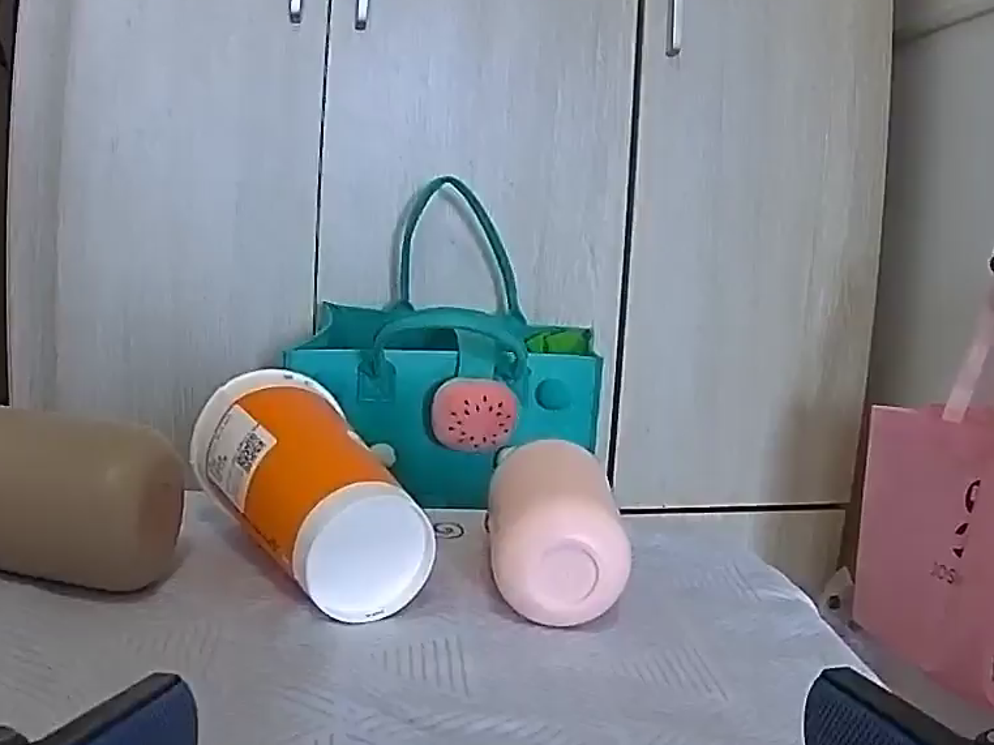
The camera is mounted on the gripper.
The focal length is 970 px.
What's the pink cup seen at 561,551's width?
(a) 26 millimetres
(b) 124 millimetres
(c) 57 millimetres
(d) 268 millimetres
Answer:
(c) 57 millimetres
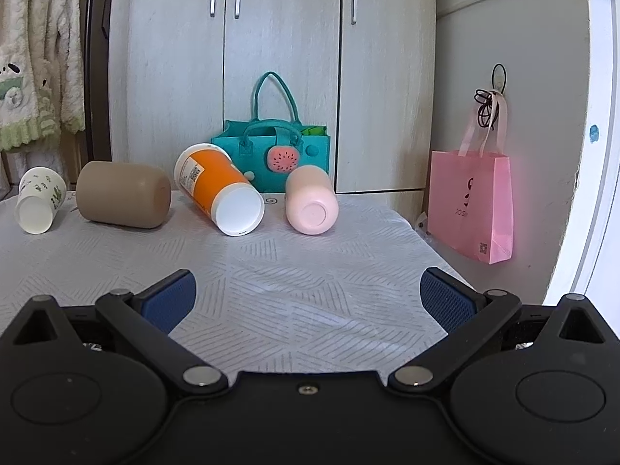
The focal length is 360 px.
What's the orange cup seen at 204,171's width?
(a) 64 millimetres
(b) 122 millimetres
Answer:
(a) 64 millimetres
